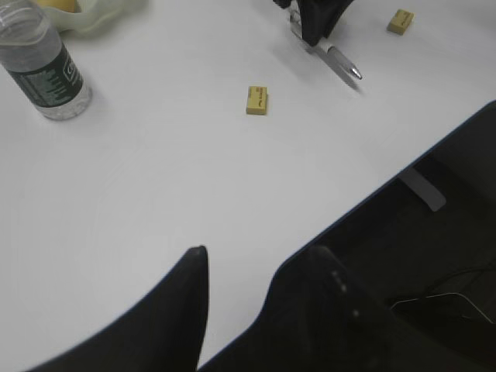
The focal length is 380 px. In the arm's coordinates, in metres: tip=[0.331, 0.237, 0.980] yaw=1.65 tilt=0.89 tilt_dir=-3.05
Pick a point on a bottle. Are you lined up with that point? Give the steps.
Bottle: pixel (35, 57)
Where the gripper would land if lowered vertically: (255, 347)
Gap right in the picture ~ -0.199 m
Gap up in the picture ~ 0.232 m
Picture right, in the arm's axes = (cos(yaw), sin(yaw)) = (cos(1.65), sin(1.65)) = (-0.079, 0.997)
Picture up, in the arm's axes = (-sin(yaw), cos(yaw)) = (-0.997, -0.079)
Move = gap right * picture right + gap up * picture up = -0.199 * (-0.079, 0.997) + 0.232 * (-0.997, -0.079) = (-0.216, -0.217) m
New position = tip + move = (0.331, 0.237) + (-0.216, -0.217) = (0.115, 0.020) m
Distance to move = sqrt((-0.216)**2 + (-0.217)**2) = 0.306 m
Lined up (within 0.02 m)? 0.306 >= 0.02, so no
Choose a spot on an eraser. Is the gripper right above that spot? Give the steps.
Eraser: pixel (257, 93)
Where the gripper would land if lowered vertically: (255, 347)
Gap right in the picture ~ 0.003 m
Gap up in the picture ~ 0.255 m
Picture right, in the arm's axes = (cos(yaw), sin(yaw)) = (cos(1.65), sin(1.65)) = (-0.079, 0.997)
Picture up, in the arm's axes = (-sin(yaw), cos(yaw)) = (-0.997, -0.079)
Move = gap right * picture right + gap up * picture up = 0.003 * (-0.079, 0.997) + 0.255 * (-0.997, -0.079) = (-0.254, -0.017) m
New position = tip + move = (0.331, 0.237) + (-0.254, -0.017) = (0.077, 0.220) m
Distance to move = sqrt((-0.254)**2 + (-0.017)**2) = 0.255 m
Lined up (within 0.02 m)? 0.255 >= 0.02, so no
